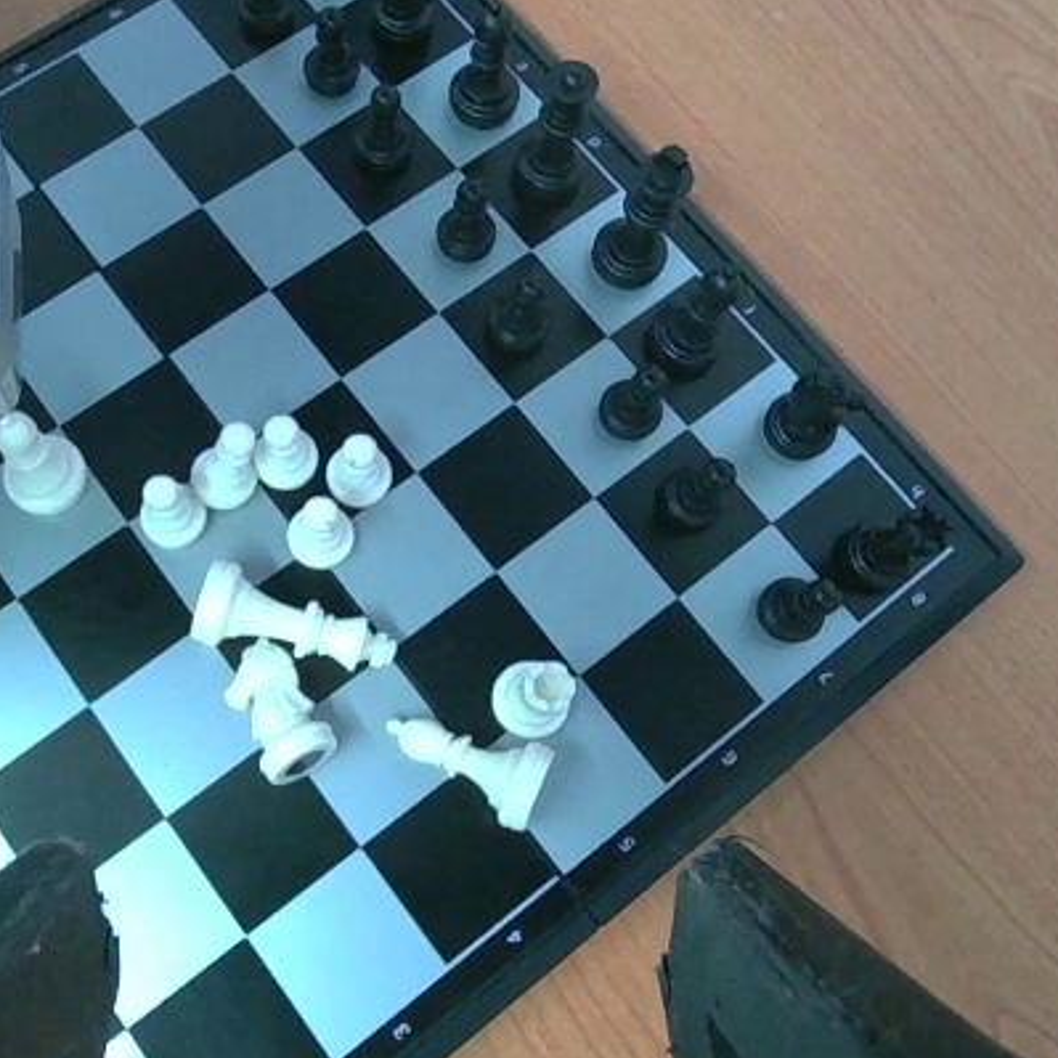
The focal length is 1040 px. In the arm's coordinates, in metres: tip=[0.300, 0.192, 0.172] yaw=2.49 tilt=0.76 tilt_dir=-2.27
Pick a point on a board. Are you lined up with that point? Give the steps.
Board: at (327, 929)
Spot straight below the gripper: (361, 876)
Error right in the picture ≈ -0.007 m
Error up in the picture ≈ -0.012 m
Picture right, in the arm's axes = (cos(yaw), sin(yaw)) = (cos(2.49), sin(2.49)) = (-0.795, 0.606)
Picture up, in the arm's axes = (-sin(yaw), cos(yaw)) = (-0.606, -0.795)
Move = error right * picture right + error up * picture up = -0.007 * (-0.795, 0.606) + (-0.012) * (-0.606, -0.795) = (0.013, 0.005) m
New position = tip + move = (0.300, 0.192) + (0.013, 0.005) = (0.313, 0.197) m
Distance to move = sqrt(0.013^2 + 0.005^2) = 0.014 m
Lined up (within 0.02 m)? 0.014 < 0.02, so yes
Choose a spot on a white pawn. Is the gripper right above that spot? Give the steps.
White pawn: at (361, 475)
Spot straight below the gripper: (361, 876)
Error right in the picture ≈ -0.002 m
Error up in the picture ≈ 0.090 m
Picture right, in the arm's axes = (cos(yaw), sin(yaw)) = (cos(2.49), sin(2.49)) = (-0.795, 0.606)
Picture up, in the arm's axes = (-sin(yaw), cos(yaw)) = (-0.606, -0.795)
Move = error right * picture right + error up * picture up = -0.002 * (-0.795, 0.606) + 0.090 * (-0.606, -0.795) = (-0.053, -0.073) m
New position = tip + move = (0.300, 0.192) + (-0.053, -0.073) = (0.247, 0.119) m
Distance to move = sqrt((-0.053)^2 + (-0.073)^2) = 0.090 m
Lined up (within 0.02 m)? 0.090 >= 0.02, so no
